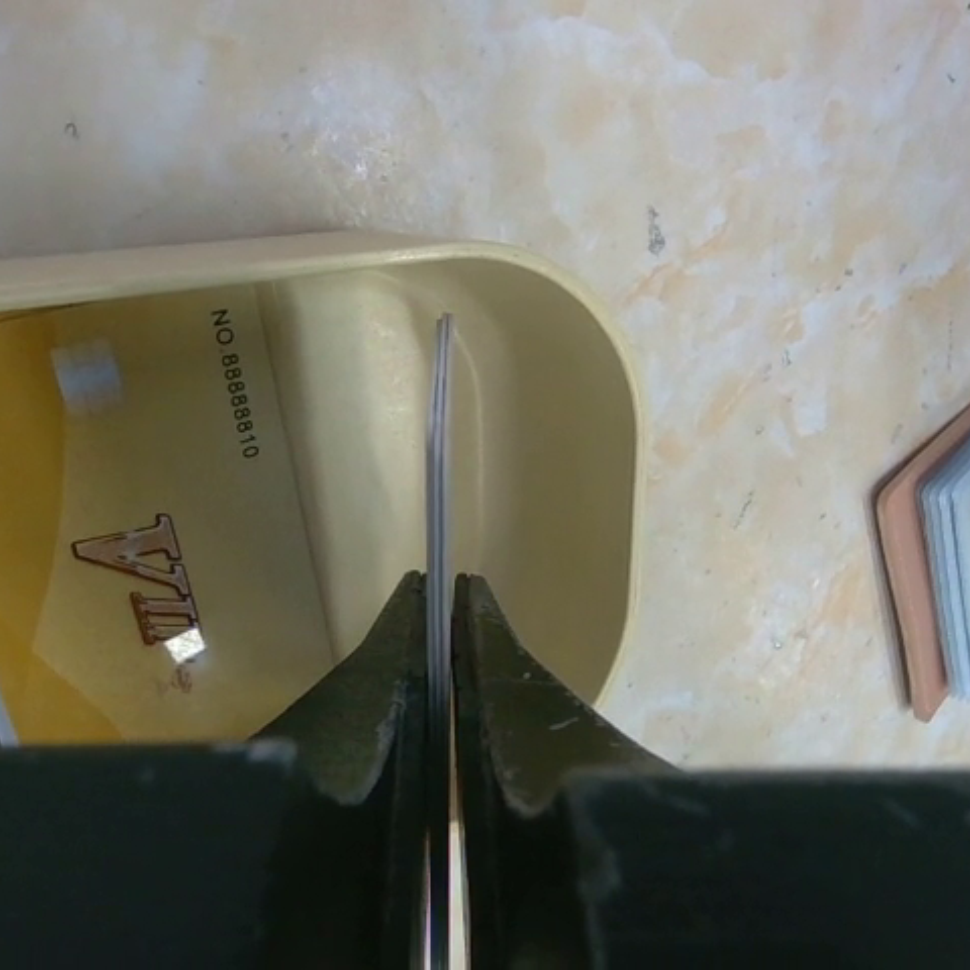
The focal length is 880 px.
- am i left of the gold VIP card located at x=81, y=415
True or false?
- false
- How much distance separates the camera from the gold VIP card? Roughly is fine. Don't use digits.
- fourteen centimetres
